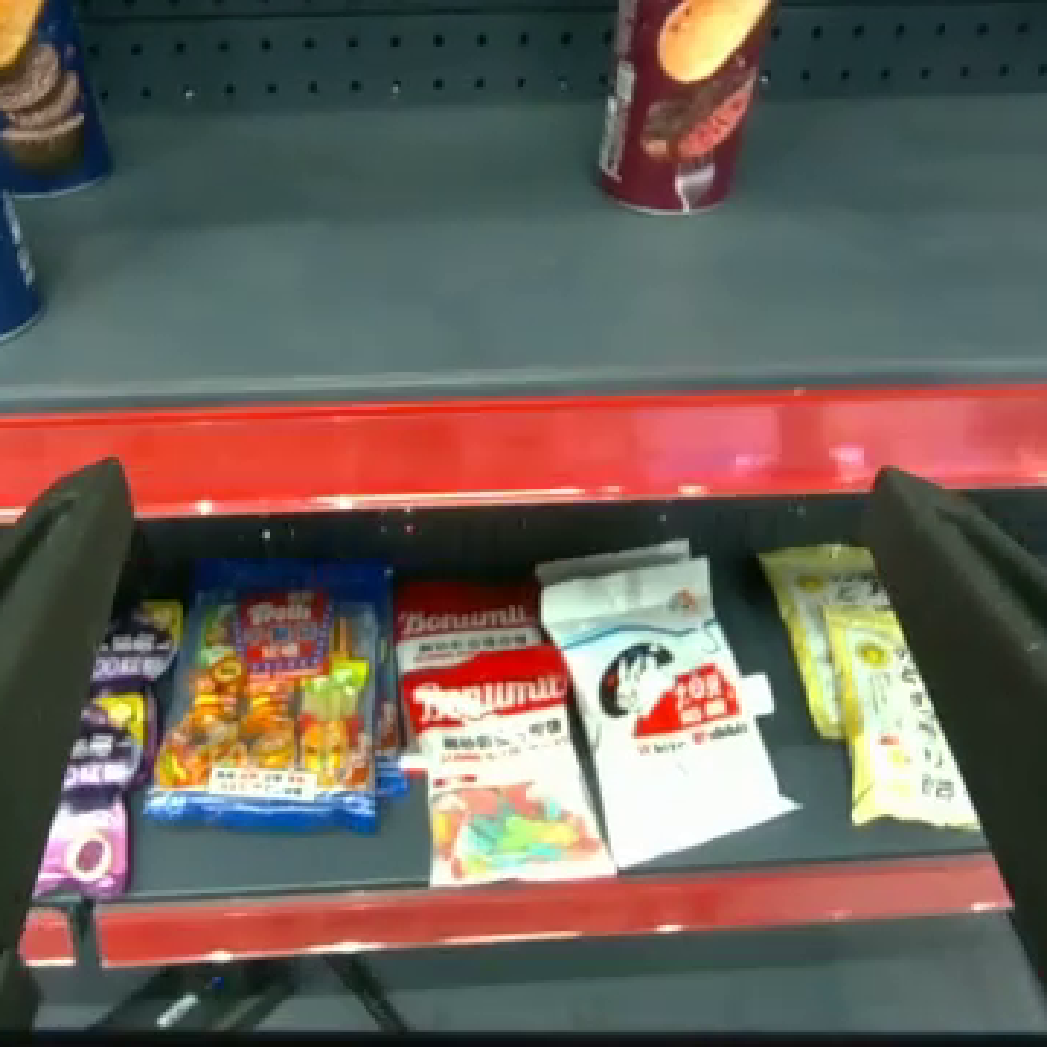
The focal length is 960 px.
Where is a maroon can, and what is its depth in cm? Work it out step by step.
Pixel: (676, 146)
Edge pixels: (610, 94), (746, 111)
Size in the image = sqrt((746 - 610)^2 + (111 - 94)^2) = 137 px
Physical size: about 6.4 cm
Distance from the camera = focal length * physical size / size in the image = 960 * 6.4 / 137 = 44.8 cm
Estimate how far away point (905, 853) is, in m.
0.674
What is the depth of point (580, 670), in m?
0.728
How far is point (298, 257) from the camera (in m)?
0.441
